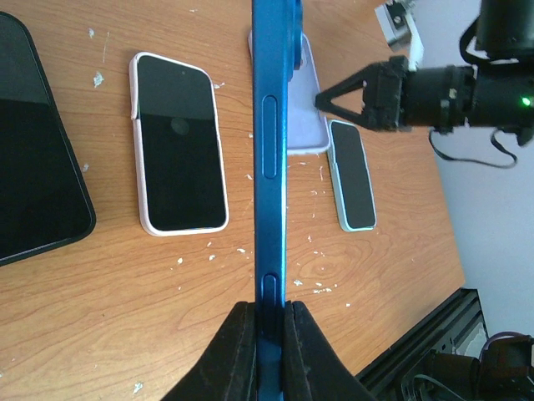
**Question:** Between the blue phone at x=277, y=18 and the black phone at x=178, y=152, how far is it? Reply in plain English.
**Answer:** The black phone at x=178, y=152 and the blue phone at x=277, y=18 are 21.3 cm apart.

**Question:** Which is closer to where the photo was taken from, the blue phone at x=277, y=18 or the black phone at x=178, y=152? Reply in plain English.
**Answer:** Comparing how far the blue phone at x=277, y=18 and the black phone at x=178, y=152 are from the camera, the nearer is the blue phone.

**Question:** Length of the black phone at x=178, y=152? Reply in plain English.
**Answer:** In real life, the black phone at x=178, y=152 is about 14.9 cm long.

